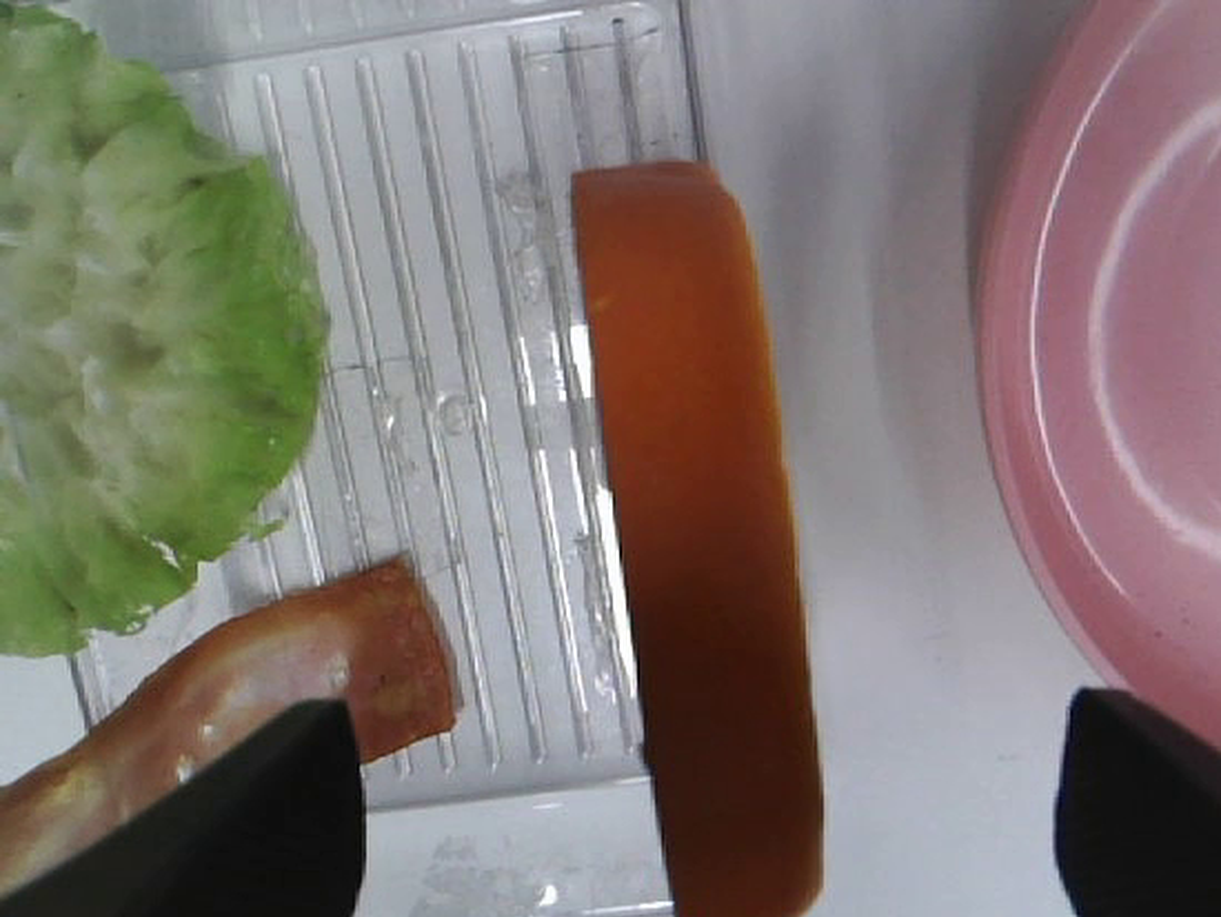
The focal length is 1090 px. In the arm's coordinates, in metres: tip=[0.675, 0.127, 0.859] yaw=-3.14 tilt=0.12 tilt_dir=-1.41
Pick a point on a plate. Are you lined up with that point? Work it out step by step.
Plate: pixel (1202, 294)
Spot straight below the gripper: (706, 772)
Error right in the image ≈ 0.102 m
Error up in the image ≈ 0.045 m
Image right, in the arm's axes = (cos(yaw), sin(yaw)) = (cos(-3.14), sin(-3.14)) = (-1.000, -0.002)
Image up, in the arm's axes = (-sin(yaw), cos(yaw)) = (0.002, -1.000)
Move = error right * image right + error up * image up = 0.102 * (-1.000, -0.002) + 0.045 * (0.002, -1.000) = (-0.102, -0.045) m
Goal = tip + move = (0.675, 0.127) + (-0.102, -0.045) = (0.573, 0.082) m
Distance to move = sqrt((-0.102)^2 + (-0.045)^2) = 0.111 m
Lined up (within 0.02 m)? 0.111 >= 0.02, so no
